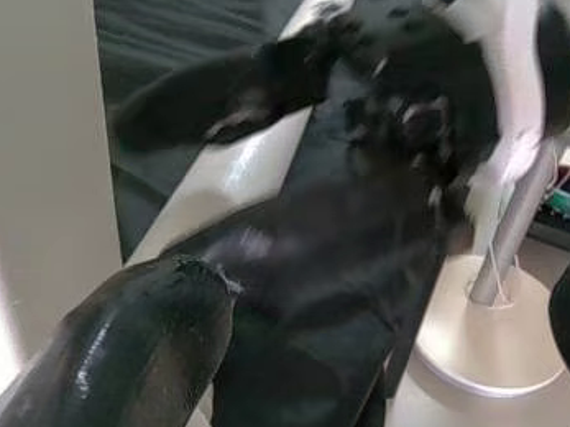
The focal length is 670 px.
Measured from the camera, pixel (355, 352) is 259 millimeters away.
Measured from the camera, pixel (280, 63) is 213 millimeters away.
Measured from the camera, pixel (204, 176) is 252 millimeters away.
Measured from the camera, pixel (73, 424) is 62 millimeters away.
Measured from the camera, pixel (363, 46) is 203 millimeters away.
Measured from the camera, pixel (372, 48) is 200 millimeters away.
